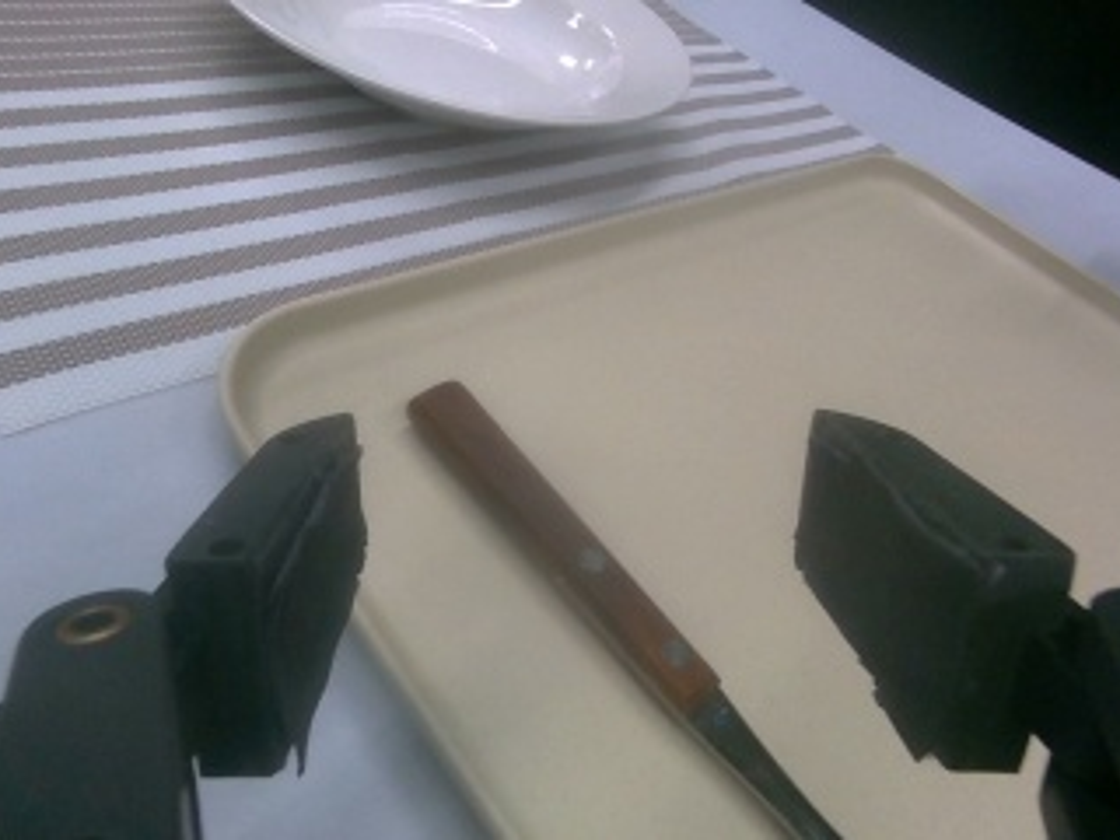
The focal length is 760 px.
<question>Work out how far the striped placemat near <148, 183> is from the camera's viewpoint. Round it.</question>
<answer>24cm from the camera.</answer>
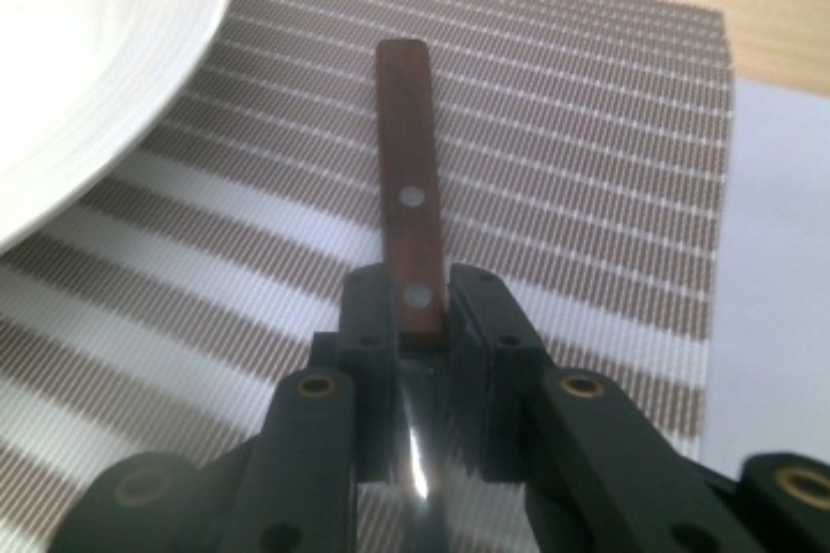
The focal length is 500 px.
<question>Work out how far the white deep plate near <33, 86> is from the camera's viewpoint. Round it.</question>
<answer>14cm from the camera.</answer>
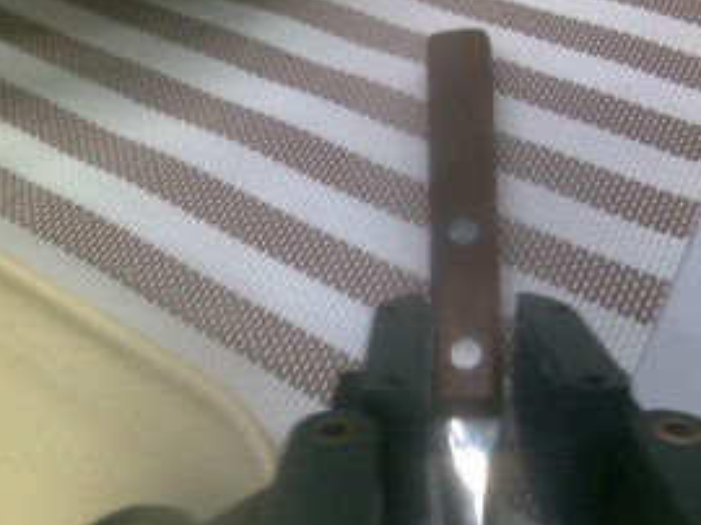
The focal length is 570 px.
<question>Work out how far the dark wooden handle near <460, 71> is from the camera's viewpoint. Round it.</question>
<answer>11cm from the camera.</answer>
